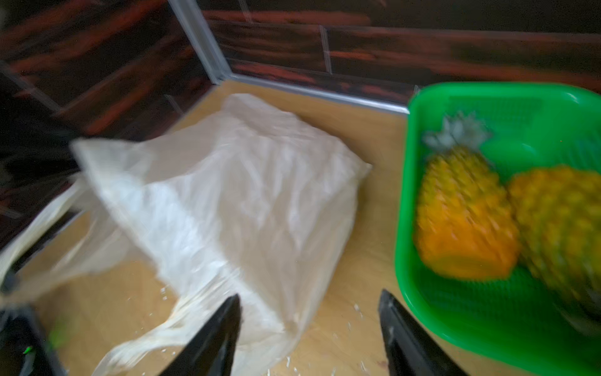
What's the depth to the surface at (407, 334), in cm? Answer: 7.0 cm
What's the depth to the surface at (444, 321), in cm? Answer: 20.5 cm
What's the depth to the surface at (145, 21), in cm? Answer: 59.0 cm
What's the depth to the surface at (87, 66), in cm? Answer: 52.6 cm
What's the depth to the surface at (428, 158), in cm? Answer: 34.1 cm
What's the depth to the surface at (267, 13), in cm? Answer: 52.9 cm
